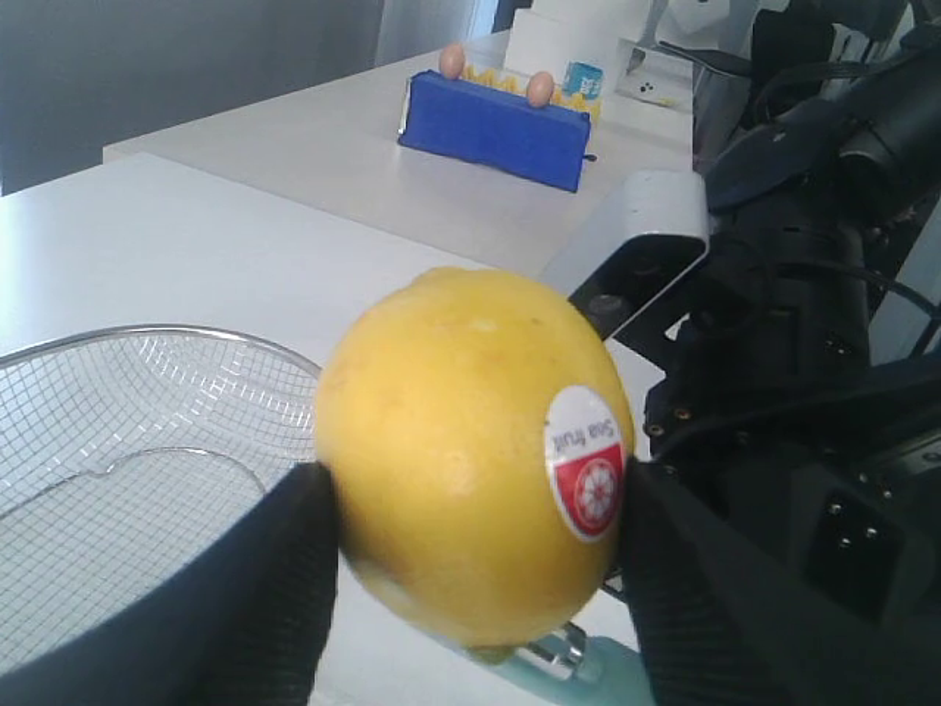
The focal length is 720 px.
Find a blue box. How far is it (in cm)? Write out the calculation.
Location: (493, 125)
Edge pixels: (406, 105), (583, 154)
Apparent size = √((583 - 406)² + (154 - 105)²) = 184 px
True size ≈ 28.0 cm
Distance = focal length × true size / apparent size = 720 × 28.0 / 184 = 109.6 cm
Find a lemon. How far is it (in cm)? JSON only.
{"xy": [456, 441], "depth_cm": 10.2}
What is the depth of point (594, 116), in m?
1.43
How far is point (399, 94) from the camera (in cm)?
142.9
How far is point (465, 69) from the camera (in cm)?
125.0
